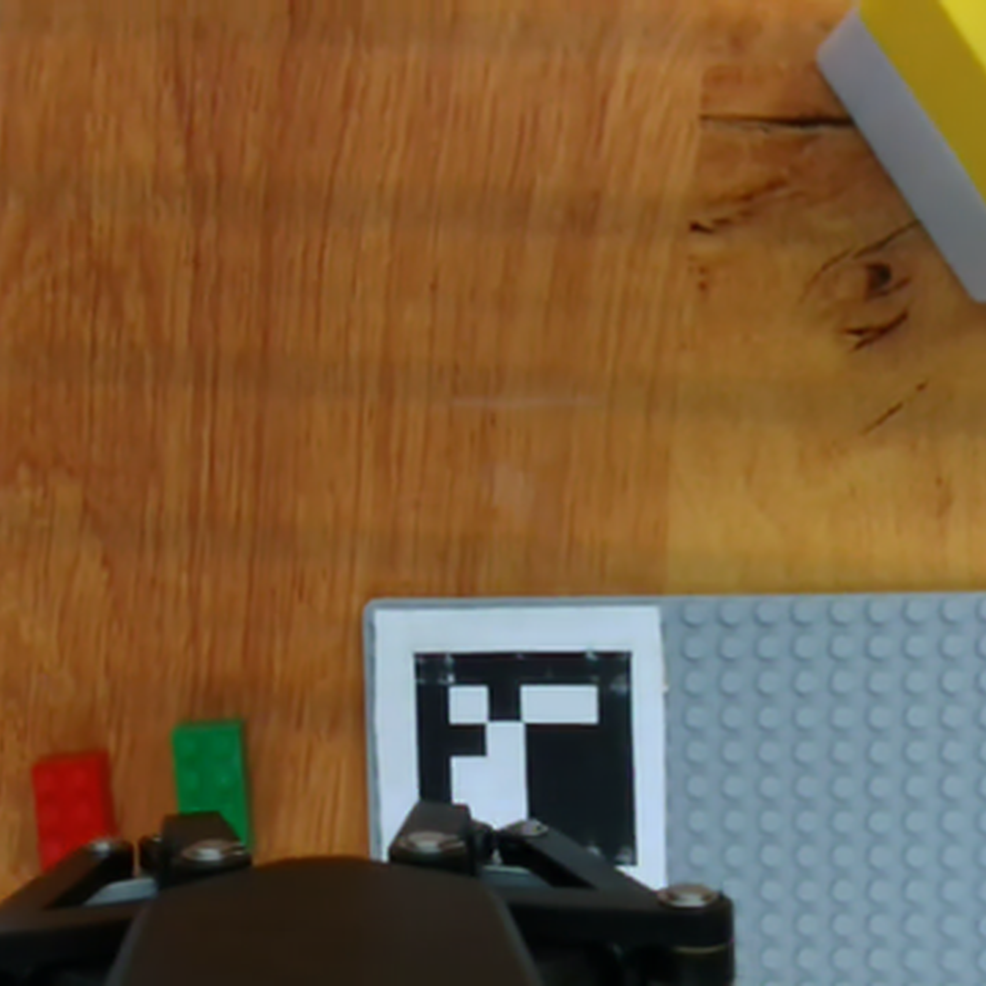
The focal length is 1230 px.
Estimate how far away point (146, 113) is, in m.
0.290
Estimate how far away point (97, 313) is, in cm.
29.4
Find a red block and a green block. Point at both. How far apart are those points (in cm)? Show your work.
Red block: pixel (72, 803), depth: about 29.2 cm
Green block: pixel (215, 776), depth: about 28.8 cm
Offset across the image: about 3.5 cm
Depth offset = 29.2 - 28.8 = 0.4 cm
Straight-line distance = sqrt(offset across the image^2 + depth offset^2) = sqrt(3.5^2 + 0.4^2) = 3.5 cm
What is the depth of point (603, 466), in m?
0.285
